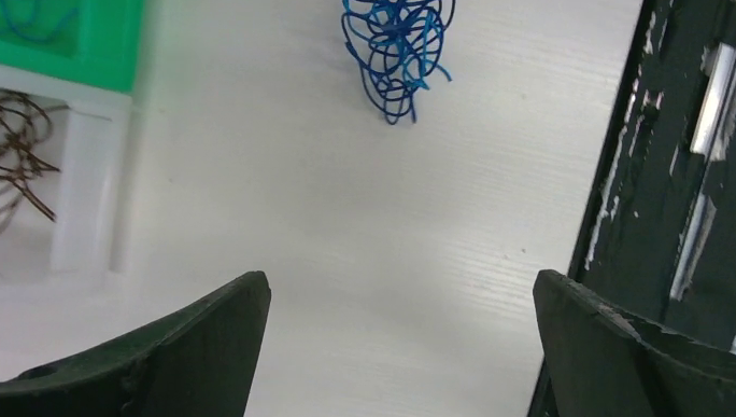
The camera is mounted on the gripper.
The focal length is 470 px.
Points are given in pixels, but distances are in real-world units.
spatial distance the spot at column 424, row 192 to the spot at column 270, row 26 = 14 centimetres
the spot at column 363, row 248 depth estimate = 31 centimetres
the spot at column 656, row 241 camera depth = 29 centimetres
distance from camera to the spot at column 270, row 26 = 30 centimetres
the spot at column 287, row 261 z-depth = 31 centimetres
